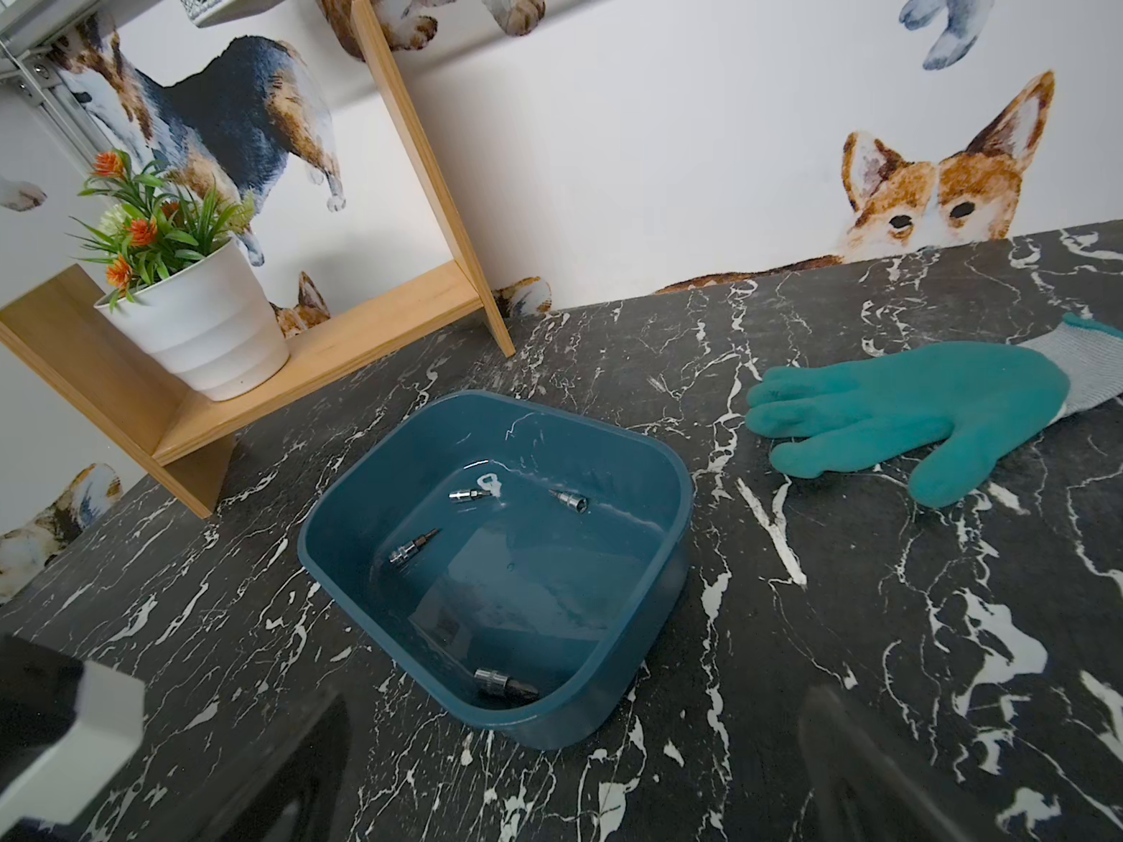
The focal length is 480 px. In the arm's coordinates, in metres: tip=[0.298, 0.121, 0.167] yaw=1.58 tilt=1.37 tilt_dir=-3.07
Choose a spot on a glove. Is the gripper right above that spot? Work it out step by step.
Glove: at (978, 396)
Spot straight below the gripper: below the picture
Error right in the picture ≈ 0.209 m
Error up in the picture ≈ 0.199 m
Picture right, in the arm's axes = (cos(yaw), sin(yaw)) = (cos(1.58), sin(1.58)) = (-0.009, 1.000)
Picture up, in the arm's axes = (-sin(yaw), cos(yaw)) = (-1.000, -0.009)
Move = error right · picture right + error up · picture up = 0.209 · (-0.009, 1.000) + 0.199 · (-1.000, -0.009) = (-0.201, 0.207) m
Goal = tip + move = (0.298, 0.121) + (-0.201, 0.207) = (0.097, 0.328) m
Distance to move = √((-0.201)² + 0.207²) = 0.289 m
Lined up (within 0.02 m)? 0.289 ≥ 0.02, so no
